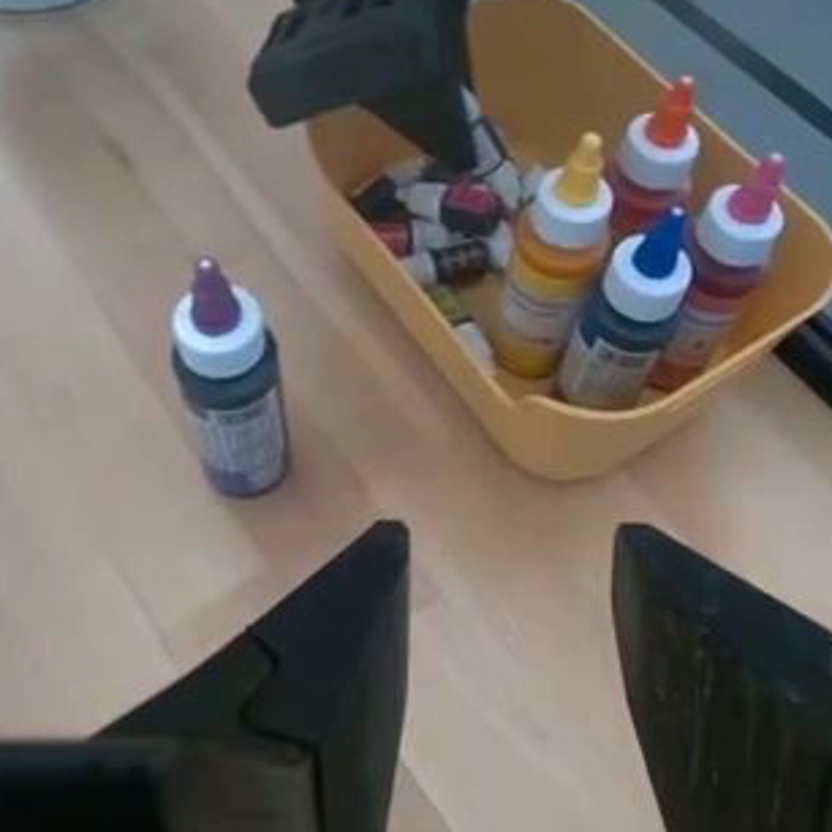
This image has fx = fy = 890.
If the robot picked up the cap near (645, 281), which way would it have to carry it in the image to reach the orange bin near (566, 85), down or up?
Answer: Up
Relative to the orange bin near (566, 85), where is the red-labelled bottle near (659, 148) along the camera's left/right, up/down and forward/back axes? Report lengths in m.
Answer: 0.021 meters right, then 0.057 meters down, then 0.087 meters back
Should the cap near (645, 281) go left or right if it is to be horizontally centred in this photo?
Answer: Left
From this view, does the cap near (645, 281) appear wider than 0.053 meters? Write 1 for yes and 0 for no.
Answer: 0
